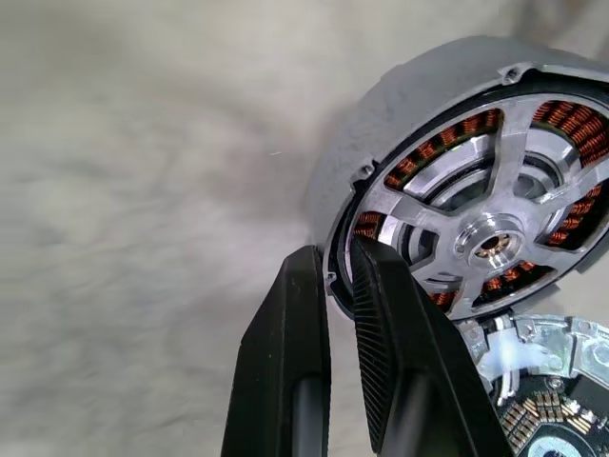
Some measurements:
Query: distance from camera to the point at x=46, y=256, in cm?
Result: approx. 11.0 cm
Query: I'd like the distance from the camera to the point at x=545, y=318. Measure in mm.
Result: approx. 130 mm
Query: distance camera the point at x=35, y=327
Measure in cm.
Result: approx. 11.5 cm
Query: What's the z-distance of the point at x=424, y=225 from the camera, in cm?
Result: approx. 9.8 cm
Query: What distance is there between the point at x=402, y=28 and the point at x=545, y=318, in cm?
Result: approx. 11.2 cm
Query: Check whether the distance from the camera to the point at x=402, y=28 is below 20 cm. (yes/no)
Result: yes
